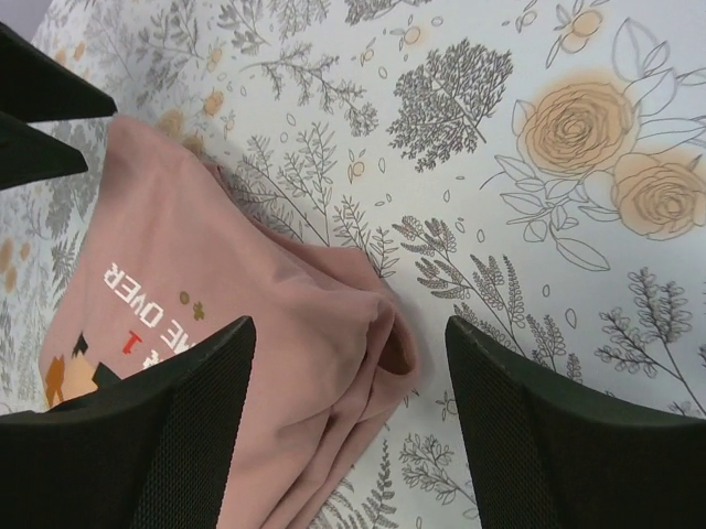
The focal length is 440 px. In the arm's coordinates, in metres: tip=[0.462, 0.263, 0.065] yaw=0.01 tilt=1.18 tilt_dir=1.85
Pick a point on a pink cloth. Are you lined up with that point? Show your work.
Pink cloth: at (174, 263)
Going straight down, the gripper lands at: (388, 331)
Gap right in the picture: about -0.133 m
Gap up in the picture: about 0.042 m
Picture right, in the arm's axes = (cos(yaw), sin(yaw)) = (cos(0.01), sin(0.01)) = (1.000, 0.010)
Picture up, in the arm's axes = (-sin(yaw), cos(yaw)) = (-0.010, 1.000)
Move = gap right * picture right + gap up * picture up = -0.133 * (1.000, 0.010) + 0.042 * (-0.010, 1.000) = (-0.133, 0.041) m
Goal = tip + move = (0.462, 0.263) + (-0.133, 0.041) = (0.329, 0.304) m
Length of the move = sqrt((-0.133)^2 + 0.041^2) = 0.139 m
Lined up (within 0.02 m)? 0.139 >= 0.02, so no
